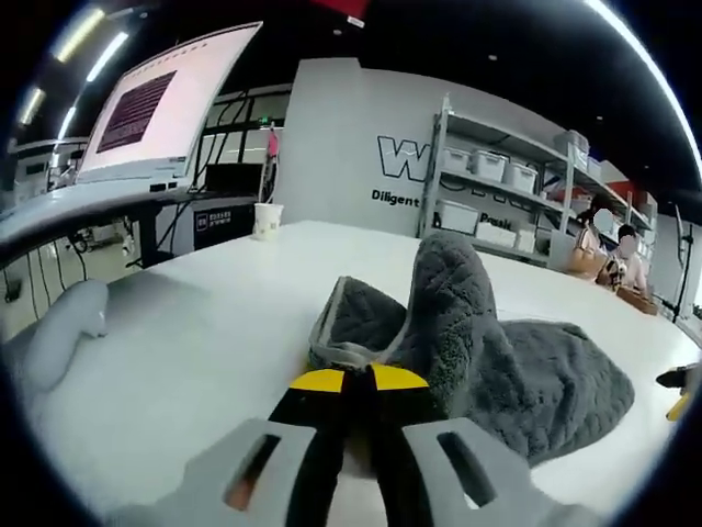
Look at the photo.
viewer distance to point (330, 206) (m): 2.57
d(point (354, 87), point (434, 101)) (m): 0.96
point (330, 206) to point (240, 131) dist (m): 2.18
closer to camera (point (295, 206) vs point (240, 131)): point (295, 206)
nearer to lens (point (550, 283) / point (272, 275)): point (272, 275)
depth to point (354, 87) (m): 2.16
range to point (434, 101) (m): 2.15
